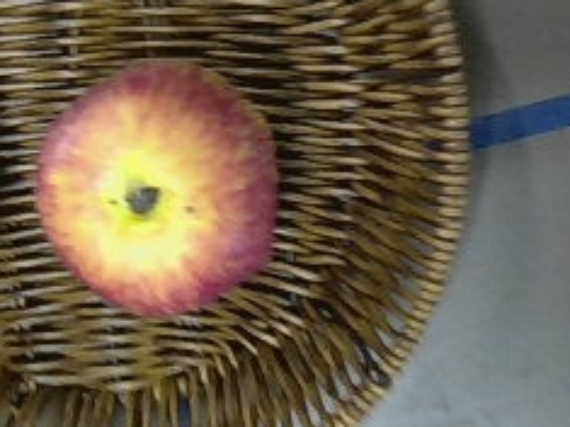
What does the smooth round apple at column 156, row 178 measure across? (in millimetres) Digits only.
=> 66
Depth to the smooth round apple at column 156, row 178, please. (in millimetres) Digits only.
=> 300
